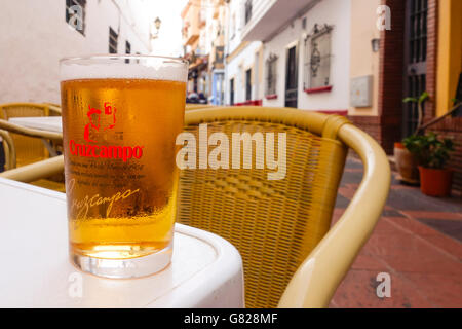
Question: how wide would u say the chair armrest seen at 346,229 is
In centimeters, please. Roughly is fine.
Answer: 4 cm

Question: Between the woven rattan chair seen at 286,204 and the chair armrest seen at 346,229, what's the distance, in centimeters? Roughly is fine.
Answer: 32 cm

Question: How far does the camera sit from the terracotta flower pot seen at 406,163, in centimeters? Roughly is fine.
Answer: 404 cm

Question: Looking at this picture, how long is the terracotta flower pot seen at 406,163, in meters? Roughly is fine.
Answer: 0.29 m

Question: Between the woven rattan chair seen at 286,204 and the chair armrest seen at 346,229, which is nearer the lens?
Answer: the chair armrest

